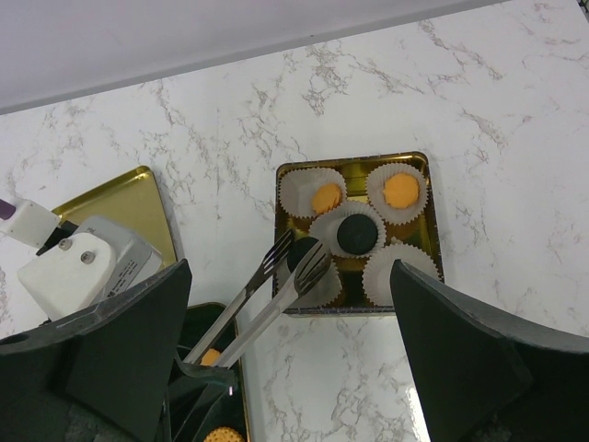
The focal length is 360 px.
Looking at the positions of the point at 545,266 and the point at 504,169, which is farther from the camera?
the point at 504,169

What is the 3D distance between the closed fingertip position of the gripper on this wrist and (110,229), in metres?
0.09

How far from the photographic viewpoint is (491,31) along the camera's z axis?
1.625 ft

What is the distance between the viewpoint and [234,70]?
0.57 metres

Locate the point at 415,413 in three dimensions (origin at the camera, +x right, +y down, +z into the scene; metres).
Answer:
(0.121, 0.189, 0.351)

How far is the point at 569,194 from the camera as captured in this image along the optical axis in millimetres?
396

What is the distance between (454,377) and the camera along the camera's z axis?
92 millimetres

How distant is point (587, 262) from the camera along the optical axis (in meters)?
0.37

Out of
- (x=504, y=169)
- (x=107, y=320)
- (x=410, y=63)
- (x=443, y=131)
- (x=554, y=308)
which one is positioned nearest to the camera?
(x=107, y=320)

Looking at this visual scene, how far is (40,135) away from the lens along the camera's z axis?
60.6 centimetres

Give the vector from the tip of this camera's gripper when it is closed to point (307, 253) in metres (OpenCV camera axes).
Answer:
(0.017, 0.012, 0.220)

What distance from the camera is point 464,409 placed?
0.09 meters

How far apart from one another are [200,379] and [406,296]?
0.17 meters

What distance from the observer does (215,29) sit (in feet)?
1.84

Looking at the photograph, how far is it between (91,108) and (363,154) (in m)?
0.47

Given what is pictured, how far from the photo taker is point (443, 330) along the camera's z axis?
0.10 metres

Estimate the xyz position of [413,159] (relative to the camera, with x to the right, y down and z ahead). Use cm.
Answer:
(13.5, -6.9, 40.1)

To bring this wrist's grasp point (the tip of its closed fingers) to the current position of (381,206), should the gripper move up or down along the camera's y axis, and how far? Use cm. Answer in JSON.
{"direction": "up", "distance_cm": 3.8}

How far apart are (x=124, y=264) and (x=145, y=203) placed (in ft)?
1.21

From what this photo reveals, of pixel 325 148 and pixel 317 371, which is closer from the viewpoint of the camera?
pixel 317 371

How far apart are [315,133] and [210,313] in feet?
0.89

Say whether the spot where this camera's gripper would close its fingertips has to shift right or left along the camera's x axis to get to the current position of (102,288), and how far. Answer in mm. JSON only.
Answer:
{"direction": "left", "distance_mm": 81}

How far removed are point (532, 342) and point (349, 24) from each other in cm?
60.5

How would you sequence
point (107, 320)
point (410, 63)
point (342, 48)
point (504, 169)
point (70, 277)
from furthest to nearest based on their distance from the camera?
1. point (342, 48)
2. point (410, 63)
3. point (504, 169)
4. point (70, 277)
5. point (107, 320)

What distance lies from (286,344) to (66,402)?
348 millimetres

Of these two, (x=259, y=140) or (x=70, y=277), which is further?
(x=259, y=140)

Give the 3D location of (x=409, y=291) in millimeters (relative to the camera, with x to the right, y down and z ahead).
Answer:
(41, 24, 126)
